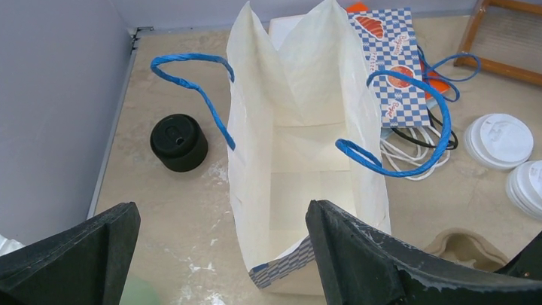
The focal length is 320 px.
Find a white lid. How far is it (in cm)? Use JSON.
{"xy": [506, 134], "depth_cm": 49.5}
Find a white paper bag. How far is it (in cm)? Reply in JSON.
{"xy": [304, 102], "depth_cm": 43.3}
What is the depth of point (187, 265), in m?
0.502
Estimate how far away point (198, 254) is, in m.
0.508
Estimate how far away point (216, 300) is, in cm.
47.4
